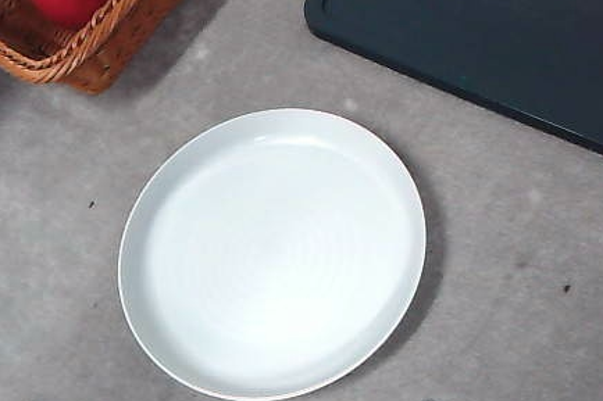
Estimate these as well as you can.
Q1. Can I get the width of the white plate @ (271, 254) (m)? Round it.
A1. 0.19 meters

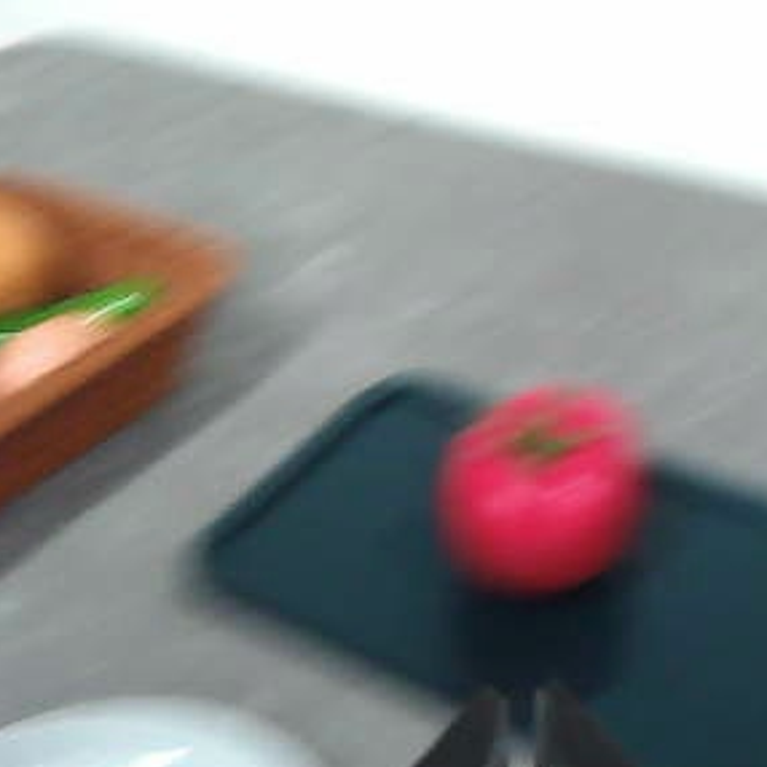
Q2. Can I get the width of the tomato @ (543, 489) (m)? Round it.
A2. 0.08 meters

